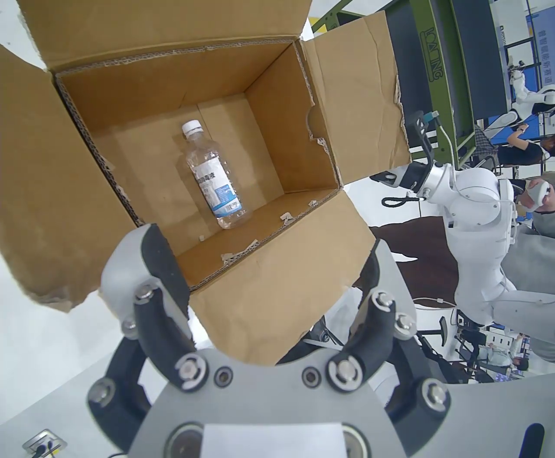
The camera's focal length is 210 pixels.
What's the grasp width for the lone bottle?
a) 2.3 inches
b) 4.9 inches
Answer:
a
What length does the lone bottle have?
a) 31.7 inches
b) 7.2 inches
c) 11.8 inches
d) 19.4 inches
Answer:
b
I'm wondering how far the box seen at column 269, row 108 is from the lone bottle seen at column 212, row 186.
a) 12.4 inches
b) 7.3 inches
c) 20.8 inches
d) 4.4 inches
Answer:
b
